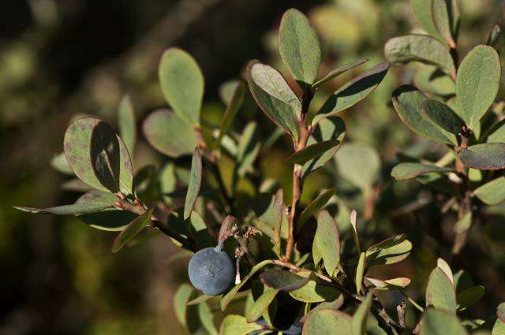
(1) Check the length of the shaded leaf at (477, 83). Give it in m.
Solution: 0.014 meters
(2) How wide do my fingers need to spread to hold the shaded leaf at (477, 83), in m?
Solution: 0.007 meters
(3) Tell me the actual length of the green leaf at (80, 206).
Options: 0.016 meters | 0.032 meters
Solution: 0.016 meters
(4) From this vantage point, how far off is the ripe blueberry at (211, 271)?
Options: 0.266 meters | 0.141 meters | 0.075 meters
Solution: 0.141 meters
